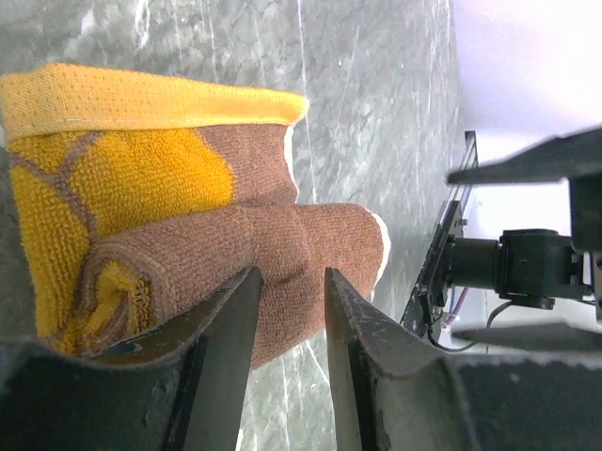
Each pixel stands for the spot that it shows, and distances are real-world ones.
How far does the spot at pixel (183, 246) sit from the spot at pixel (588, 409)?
About 10.3 cm

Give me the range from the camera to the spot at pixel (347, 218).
About 18.1 cm

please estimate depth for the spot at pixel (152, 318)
About 10.6 cm

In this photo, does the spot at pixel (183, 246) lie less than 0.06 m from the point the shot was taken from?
No

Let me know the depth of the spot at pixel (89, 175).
About 10.7 cm

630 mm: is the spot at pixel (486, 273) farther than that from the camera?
No

